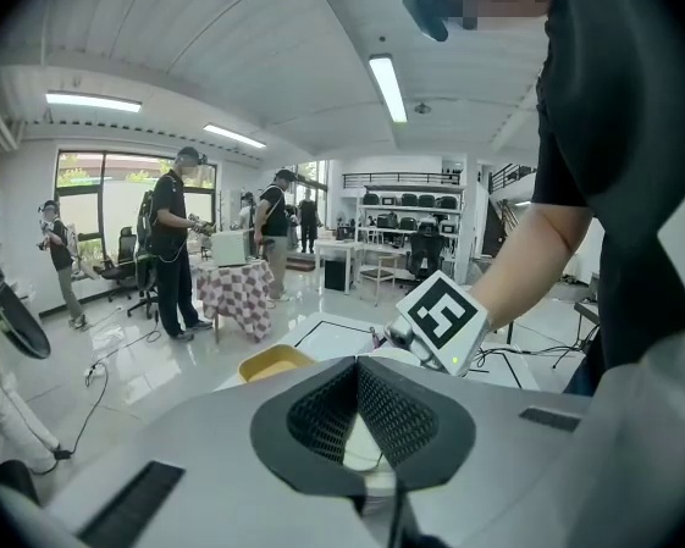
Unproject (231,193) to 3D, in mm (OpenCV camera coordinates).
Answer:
(-2840, -2021, 4118)

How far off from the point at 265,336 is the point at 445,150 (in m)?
4.61

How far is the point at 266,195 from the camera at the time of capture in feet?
7.16

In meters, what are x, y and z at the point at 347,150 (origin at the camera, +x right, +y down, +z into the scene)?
(0.084, -2.992, 3.972)

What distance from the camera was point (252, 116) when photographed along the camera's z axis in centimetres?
242.9

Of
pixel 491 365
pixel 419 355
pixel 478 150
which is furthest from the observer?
pixel 478 150

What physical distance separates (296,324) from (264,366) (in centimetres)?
185.3

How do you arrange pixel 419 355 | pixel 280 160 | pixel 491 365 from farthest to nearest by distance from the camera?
pixel 280 160 > pixel 491 365 > pixel 419 355

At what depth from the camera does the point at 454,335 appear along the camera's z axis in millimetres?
154

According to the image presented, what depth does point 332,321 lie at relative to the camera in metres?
0.56

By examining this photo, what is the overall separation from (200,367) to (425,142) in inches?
201.09

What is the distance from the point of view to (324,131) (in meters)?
3.24

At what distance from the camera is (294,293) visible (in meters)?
3.00

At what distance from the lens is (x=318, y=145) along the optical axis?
3.97 metres

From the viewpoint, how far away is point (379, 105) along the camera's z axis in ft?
7.38

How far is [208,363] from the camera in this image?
1337mm

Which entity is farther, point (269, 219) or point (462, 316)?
point (269, 219)

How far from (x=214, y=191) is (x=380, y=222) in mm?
4442

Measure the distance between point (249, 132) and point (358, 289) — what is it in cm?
395.3

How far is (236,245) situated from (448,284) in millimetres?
1623

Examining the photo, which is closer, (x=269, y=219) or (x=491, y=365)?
(x=491, y=365)

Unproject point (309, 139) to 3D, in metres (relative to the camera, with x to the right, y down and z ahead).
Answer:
(-0.793, -3.065, 3.648)

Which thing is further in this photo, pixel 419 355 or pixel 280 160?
pixel 280 160
